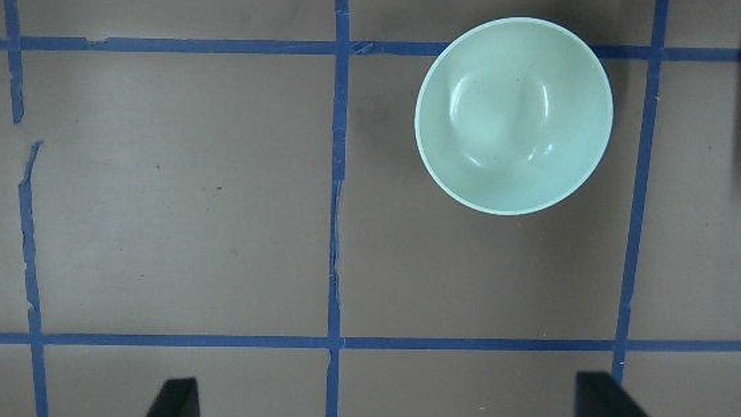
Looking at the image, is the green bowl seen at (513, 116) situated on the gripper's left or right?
right
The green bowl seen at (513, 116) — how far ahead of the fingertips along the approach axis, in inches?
12.6 in
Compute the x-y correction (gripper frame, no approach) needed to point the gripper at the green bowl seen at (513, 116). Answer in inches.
right: 4.8 in, then up: 2.4 in
